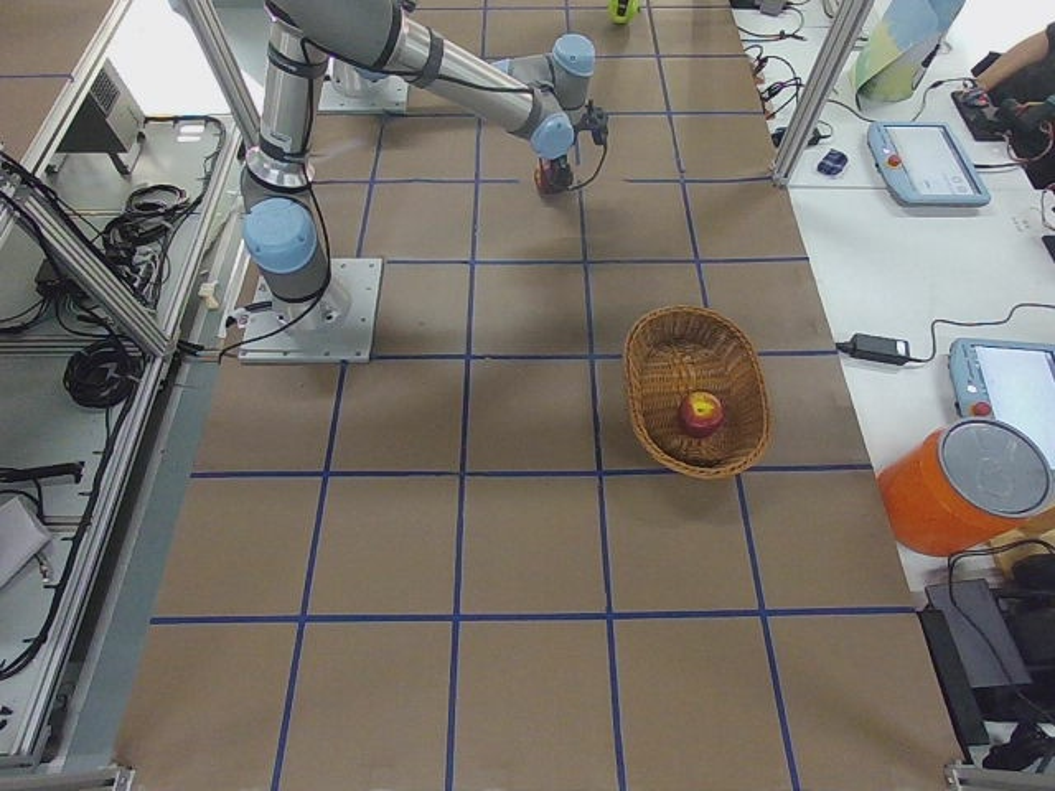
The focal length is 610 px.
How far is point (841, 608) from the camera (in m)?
0.945
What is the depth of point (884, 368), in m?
1.253
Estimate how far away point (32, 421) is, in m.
1.855
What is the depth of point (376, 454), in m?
1.083
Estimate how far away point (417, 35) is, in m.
0.835
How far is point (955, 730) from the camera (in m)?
0.867
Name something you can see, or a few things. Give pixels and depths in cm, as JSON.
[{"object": "grey control box", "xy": [109, 119], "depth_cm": 220.4}, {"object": "orange bucket grey lid", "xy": [963, 486], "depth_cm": 90.9}, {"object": "black power adapter", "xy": [864, 346], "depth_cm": 125.9}, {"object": "aluminium frame post", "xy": [841, 35], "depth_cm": 110.6}, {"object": "rolled poster", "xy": [904, 40], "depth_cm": 148.5}, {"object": "dark blue mouse", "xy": [834, 162], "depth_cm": 152.0}]
